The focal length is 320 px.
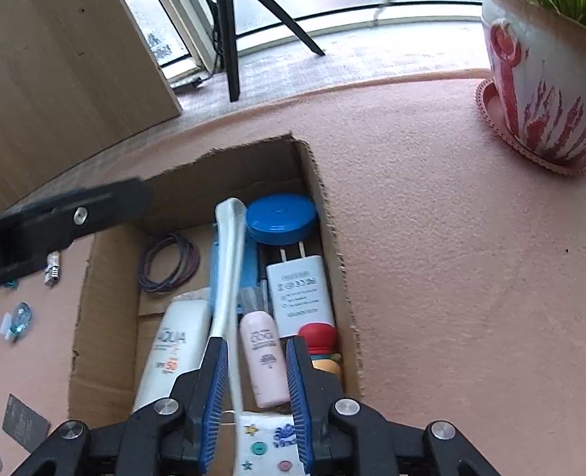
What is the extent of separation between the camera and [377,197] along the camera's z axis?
9.67 inches

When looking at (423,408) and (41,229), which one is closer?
(41,229)

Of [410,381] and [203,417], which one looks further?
[410,381]

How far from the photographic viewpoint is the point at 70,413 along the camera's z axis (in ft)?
0.448

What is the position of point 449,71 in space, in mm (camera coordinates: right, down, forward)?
(194, -202, 313)

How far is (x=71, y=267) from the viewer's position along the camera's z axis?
294mm

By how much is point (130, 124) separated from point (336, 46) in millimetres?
317

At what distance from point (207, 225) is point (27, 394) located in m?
0.276

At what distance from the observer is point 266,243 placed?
0.218m

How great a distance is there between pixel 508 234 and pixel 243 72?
39.5 cm

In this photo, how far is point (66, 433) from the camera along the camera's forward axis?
0.167 feet

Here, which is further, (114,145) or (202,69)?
(202,69)

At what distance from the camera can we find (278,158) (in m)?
0.224

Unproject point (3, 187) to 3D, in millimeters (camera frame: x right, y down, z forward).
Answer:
(-543, -113, 413)

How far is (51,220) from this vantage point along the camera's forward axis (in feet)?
0.261

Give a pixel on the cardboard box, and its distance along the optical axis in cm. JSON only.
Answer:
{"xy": [321, 195], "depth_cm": 18.2}

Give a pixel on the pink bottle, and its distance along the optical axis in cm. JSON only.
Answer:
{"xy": [265, 358], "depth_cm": 16.1}

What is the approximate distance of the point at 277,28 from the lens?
442 mm

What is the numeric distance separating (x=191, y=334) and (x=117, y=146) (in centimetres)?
35.0
